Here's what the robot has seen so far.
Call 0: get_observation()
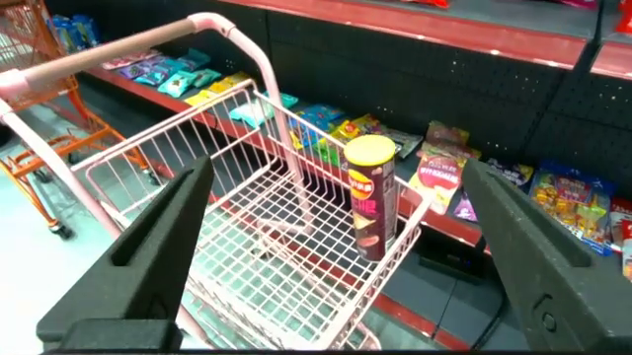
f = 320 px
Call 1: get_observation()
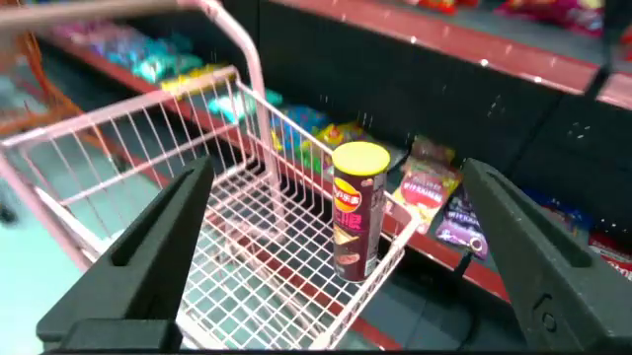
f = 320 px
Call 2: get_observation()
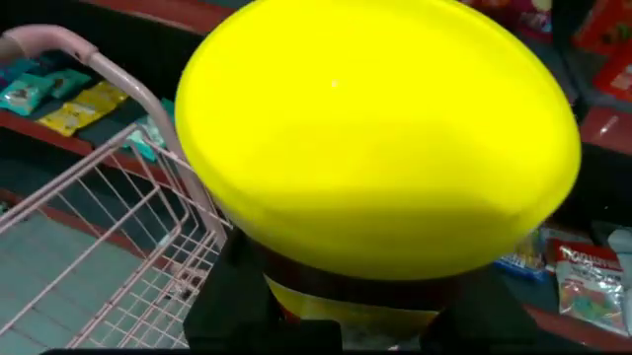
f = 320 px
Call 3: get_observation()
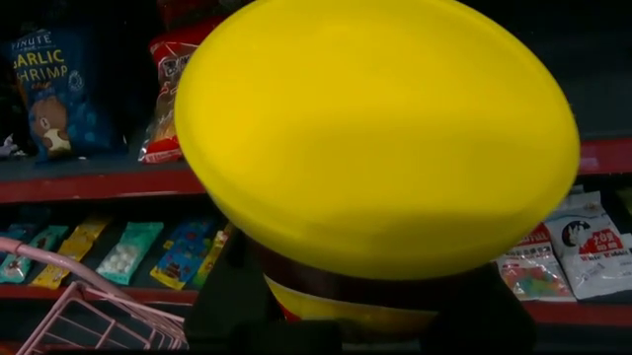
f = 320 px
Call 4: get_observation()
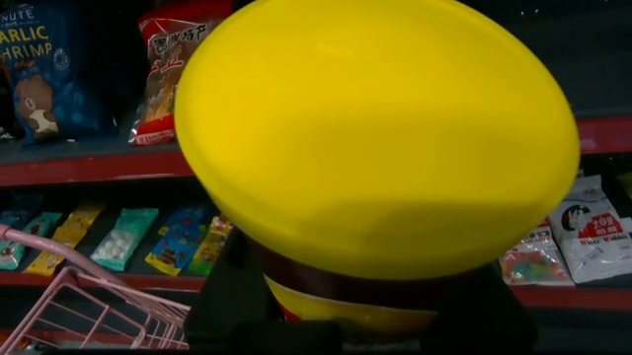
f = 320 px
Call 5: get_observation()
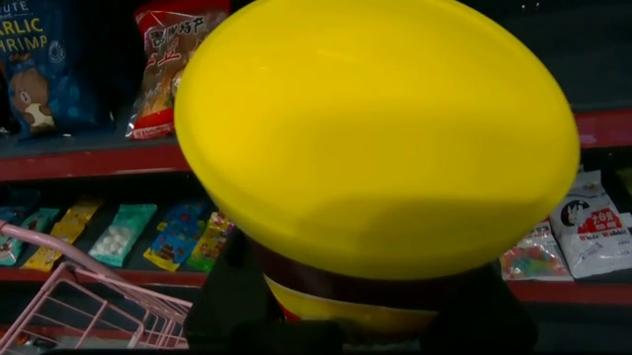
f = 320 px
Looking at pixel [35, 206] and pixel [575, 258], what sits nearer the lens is pixel [575, 258].
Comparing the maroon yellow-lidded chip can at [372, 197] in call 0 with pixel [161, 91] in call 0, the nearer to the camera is the maroon yellow-lidded chip can at [372, 197] in call 0.
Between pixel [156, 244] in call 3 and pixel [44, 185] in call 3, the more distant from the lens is pixel [156, 244] in call 3.
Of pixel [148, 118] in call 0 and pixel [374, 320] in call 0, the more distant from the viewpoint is pixel [148, 118] in call 0.
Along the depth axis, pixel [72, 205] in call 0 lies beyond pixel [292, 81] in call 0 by fourteen inches.
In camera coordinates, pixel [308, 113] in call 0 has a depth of forty inches.
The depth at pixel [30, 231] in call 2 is forty-four inches.
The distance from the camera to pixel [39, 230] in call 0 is fifty-four inches.
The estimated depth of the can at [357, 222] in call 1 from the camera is sixteen inches.
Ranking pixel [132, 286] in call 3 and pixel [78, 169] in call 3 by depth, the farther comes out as pixel [132, 286] in call 3.
